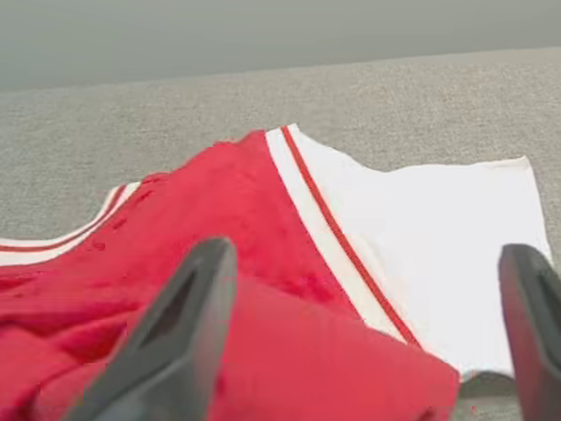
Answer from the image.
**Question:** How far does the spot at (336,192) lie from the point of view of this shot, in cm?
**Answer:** 30.4 cm

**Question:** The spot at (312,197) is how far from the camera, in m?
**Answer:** 0.298 m

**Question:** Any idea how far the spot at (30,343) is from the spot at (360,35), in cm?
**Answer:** 50.7 cm

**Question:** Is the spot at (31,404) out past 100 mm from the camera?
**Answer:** Yes

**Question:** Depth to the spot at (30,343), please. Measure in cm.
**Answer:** 24.1 cm

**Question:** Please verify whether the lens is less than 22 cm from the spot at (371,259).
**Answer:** No

